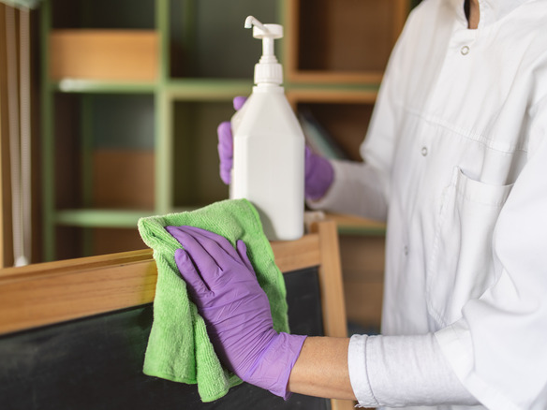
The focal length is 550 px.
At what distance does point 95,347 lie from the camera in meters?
0.56

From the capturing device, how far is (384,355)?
26.0 inches

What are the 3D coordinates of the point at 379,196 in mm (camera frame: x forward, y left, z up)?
(1311, -254, 21)

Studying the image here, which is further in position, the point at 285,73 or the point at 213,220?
the point at 285,73

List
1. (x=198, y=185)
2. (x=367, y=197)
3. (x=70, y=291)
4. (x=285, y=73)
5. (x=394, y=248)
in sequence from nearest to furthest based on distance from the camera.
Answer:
(x=70, y=291)
(x=394, y=248)
(x=367, y=197)
(x=285, y=73)
(x=198, y=185)

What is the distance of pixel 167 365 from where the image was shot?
0.57 m

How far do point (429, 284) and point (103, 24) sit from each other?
69.5 inches

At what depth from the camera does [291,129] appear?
706 mm

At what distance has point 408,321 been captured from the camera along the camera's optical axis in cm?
101

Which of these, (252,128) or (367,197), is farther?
(367,197)

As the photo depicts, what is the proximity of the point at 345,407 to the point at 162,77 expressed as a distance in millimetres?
1414

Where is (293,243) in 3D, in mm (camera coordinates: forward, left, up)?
(764, -28, -54)

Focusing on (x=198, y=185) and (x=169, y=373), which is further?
(x=198, y=185)

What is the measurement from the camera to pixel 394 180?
116 cm

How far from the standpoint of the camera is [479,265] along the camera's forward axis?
31.1 inches

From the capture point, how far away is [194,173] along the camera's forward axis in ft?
7.27

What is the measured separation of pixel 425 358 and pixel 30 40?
5.80 ft

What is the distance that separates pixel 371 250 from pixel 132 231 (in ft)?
3.24

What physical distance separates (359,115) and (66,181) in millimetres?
1159

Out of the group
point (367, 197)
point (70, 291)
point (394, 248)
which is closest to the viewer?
point (70, 291)

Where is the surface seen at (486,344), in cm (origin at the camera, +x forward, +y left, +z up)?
(64, -25, -16)

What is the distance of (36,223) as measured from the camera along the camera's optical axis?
2.01m

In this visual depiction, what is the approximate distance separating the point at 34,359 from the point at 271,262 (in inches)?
11.8
